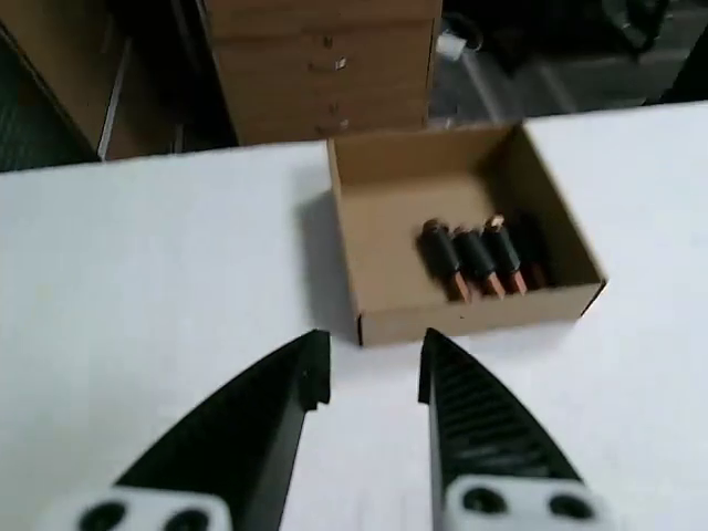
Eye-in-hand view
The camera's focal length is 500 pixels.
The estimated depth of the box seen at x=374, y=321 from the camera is 29 centimeters.
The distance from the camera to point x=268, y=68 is 115 centimeters.
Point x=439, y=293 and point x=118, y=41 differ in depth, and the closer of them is point x=439, y=293.
